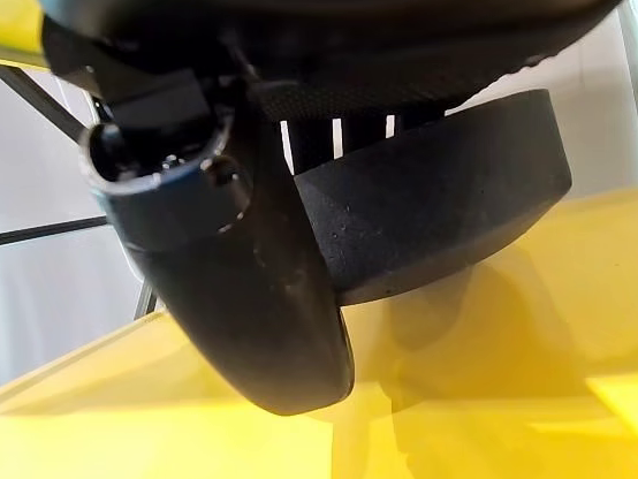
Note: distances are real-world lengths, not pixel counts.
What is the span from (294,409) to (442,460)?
0.174ft

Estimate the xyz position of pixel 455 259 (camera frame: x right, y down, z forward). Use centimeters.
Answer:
(3.3, 0.5, 8.4)

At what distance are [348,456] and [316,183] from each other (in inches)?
3.62

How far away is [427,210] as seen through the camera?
0.08 meters

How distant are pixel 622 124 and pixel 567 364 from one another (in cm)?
79.2

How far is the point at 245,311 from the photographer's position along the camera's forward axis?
66 millimetres

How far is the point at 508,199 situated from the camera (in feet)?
0.26

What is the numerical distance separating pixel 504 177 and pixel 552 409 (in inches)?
3.16

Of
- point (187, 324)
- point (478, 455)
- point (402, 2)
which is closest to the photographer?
point (402, 2)

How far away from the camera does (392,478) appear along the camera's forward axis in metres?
0.10

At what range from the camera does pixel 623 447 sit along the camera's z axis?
0.284 feet

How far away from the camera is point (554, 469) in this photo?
0.09 m

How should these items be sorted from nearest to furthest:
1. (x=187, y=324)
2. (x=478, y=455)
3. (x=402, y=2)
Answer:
(x=402, y=2)
(x=187, y=324)
(x=478, y=455)

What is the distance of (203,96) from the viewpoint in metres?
0.05

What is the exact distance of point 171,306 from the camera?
0.07 m

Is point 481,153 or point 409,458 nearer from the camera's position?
point 481,153

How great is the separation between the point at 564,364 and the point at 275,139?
13.2 cm

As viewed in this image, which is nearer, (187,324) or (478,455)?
(187,324)

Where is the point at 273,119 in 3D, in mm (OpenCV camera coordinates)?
(-8, -21, 61)

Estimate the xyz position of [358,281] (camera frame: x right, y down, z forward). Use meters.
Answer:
(0.010, 0.010, 0.083)

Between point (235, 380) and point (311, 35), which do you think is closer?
point (311, 35)

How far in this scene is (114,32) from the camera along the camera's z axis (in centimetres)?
4.6

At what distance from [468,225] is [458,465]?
0.07m
